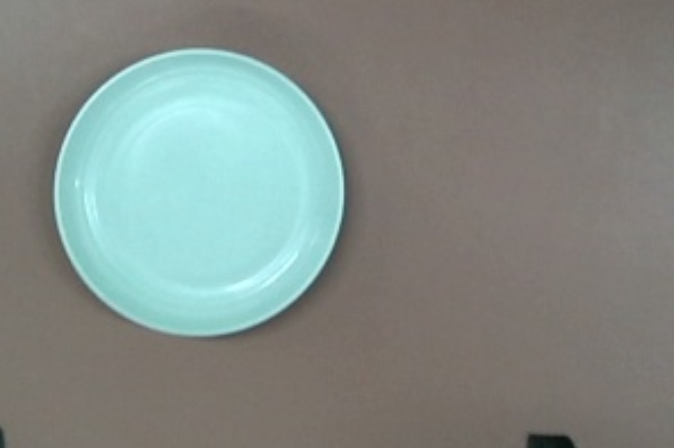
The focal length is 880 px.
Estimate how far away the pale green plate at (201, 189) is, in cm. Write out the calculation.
Physical size ≈ 20.0 cm
Edges: (53, 193), (344, 193)
Size in the image = 344 - 53 = 291 px
Distance from the camera = focal length * physical size / size in the image = 880 * 20.0 / 291 = 60.5 cm
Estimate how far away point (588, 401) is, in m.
0.649
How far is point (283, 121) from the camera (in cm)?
62.9
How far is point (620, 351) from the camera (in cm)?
65.1
